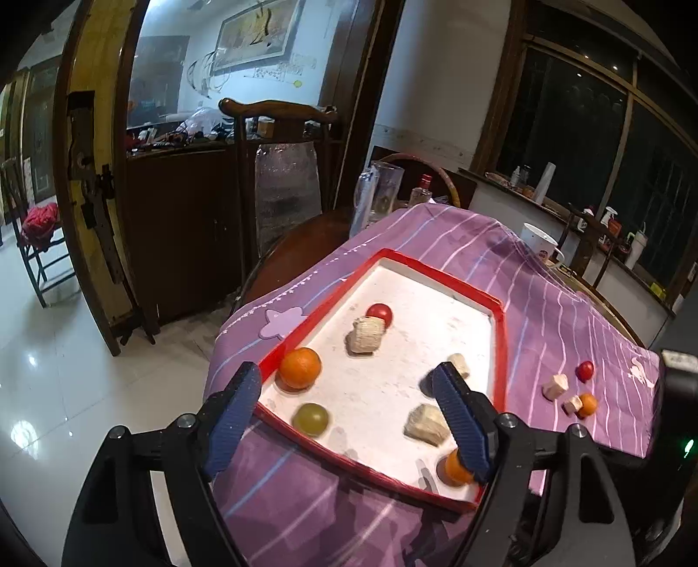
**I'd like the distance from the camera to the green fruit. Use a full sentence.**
The green fruit appears at a camera distance of 17.8 cm.

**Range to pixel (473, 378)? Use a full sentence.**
Along the camera's viewing axis, pixel (473, 378) is 26.3 cm out.

